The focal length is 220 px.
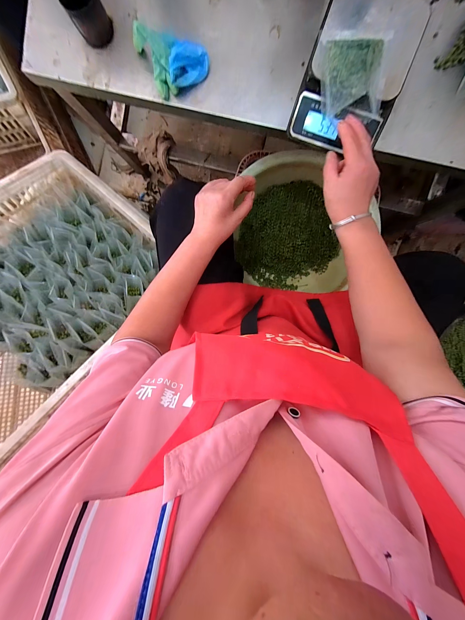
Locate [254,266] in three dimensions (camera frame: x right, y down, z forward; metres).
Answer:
(0.065, -0.131, 0.650)

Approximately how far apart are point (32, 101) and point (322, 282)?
1.028 m

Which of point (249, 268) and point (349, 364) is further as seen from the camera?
point (249, 268)

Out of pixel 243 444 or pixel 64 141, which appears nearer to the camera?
pixel 243 444

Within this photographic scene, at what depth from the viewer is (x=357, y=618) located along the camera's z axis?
6.2 cm

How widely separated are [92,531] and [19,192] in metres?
0.717

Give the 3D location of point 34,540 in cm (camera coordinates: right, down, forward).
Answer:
(-11.3, 13.1, 12.3)

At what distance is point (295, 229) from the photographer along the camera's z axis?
59.3cm

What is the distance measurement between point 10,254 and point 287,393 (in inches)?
26.11

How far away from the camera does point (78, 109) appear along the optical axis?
521 mm

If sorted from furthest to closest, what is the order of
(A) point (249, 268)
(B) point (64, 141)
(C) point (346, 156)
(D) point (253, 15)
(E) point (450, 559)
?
(B) point (64, 141) → (A) point (249, 268) → (D) point (253, 15) → (C) point (346, 156) → (E) point (450, 559)

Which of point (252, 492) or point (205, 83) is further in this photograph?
point (205, 83)

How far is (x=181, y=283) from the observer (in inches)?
13.72

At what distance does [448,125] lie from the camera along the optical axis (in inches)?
15.09

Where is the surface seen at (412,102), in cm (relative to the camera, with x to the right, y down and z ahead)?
(31.8, -36.5, 38.0)

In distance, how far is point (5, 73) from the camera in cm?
57.8

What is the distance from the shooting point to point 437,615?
10.5 cm

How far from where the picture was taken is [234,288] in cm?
44.9

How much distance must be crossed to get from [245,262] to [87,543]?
0.600 metres

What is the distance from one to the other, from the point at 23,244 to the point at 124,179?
497 millimetres

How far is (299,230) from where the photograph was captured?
1.954 feet

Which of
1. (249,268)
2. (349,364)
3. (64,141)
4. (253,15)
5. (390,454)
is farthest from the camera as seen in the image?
(64,141)

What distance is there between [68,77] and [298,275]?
66.3 centimetres
